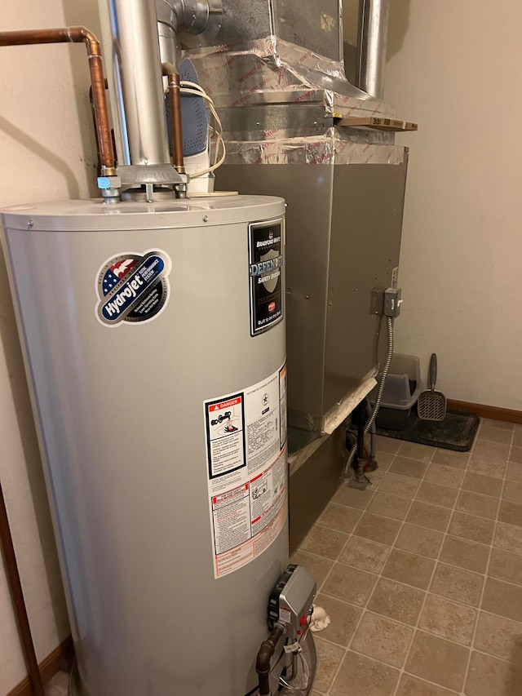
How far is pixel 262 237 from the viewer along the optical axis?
3.10 feet

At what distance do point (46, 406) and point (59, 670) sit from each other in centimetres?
93

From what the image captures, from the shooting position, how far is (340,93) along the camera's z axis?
4.85 feet

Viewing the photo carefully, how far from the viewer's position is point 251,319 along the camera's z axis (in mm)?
971

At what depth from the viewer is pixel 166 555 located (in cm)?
100

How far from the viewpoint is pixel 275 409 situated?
1.10 m

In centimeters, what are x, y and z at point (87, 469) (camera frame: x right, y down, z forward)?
(-32, 23, 95)

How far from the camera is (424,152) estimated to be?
2516mm

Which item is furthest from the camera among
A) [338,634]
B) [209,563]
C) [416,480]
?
[416,480]

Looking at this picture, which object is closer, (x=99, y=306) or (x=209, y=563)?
(x=99, y=306)

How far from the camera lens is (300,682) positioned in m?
1.34

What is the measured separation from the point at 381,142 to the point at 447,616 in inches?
60.2

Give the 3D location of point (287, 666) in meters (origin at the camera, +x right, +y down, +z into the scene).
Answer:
(0.07, 0.82, 1.32)

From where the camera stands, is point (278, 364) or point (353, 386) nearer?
point (278, 364)

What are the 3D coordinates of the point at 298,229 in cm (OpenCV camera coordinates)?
(11, -33, 144)

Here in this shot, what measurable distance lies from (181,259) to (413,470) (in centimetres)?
181

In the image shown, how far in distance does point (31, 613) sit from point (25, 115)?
1.21 m

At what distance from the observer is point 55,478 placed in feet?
3.33

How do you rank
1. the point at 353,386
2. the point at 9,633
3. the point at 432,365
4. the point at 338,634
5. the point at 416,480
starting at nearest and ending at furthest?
the point at 9,633 → the point at 338,634 → the point at 353,386 → the point at 416,480 → the point at 432,365

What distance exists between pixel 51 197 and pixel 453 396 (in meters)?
2.31

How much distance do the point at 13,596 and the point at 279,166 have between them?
1285 mm

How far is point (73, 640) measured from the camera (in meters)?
1.19

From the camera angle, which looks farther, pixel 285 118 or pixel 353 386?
pixel 353 386
